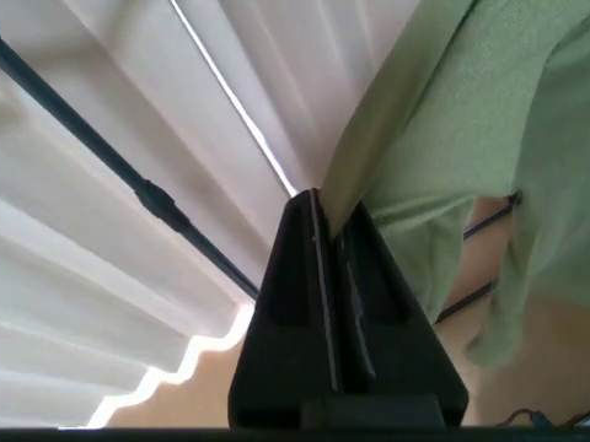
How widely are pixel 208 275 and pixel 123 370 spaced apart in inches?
18.68

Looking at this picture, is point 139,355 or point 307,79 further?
point 139,355

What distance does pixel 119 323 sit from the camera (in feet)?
3.507

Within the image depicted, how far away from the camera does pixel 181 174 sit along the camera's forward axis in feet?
2.654

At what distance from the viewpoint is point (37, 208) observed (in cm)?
68.7

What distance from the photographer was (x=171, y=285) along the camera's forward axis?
1.018 m

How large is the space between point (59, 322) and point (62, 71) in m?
0.630

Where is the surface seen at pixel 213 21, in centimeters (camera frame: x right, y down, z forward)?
(-11.1, -27.3, 55.2)

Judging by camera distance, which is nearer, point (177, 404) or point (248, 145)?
point (248, 145)

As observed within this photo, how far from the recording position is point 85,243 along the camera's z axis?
78.4cm

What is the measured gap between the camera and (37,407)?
1225mm

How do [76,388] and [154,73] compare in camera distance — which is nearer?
[154,73]

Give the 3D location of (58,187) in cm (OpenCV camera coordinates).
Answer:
(-40.7, -5.8, 69.4)

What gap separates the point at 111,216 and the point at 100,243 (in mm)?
63

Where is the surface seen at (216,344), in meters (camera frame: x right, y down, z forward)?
(-0.260, 0.413, 1.354)

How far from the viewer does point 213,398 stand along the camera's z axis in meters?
1.287

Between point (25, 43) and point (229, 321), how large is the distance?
95.0 centimetres

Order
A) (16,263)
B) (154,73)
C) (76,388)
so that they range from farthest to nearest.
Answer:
1. (76,388)
2. (16,263)
3. (154,73)

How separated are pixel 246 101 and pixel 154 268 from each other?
18.80 inches

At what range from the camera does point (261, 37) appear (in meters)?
0.664

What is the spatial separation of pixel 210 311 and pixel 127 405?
0.539 meters

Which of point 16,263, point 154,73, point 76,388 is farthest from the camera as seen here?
point 76,388

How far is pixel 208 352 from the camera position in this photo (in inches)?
53.86
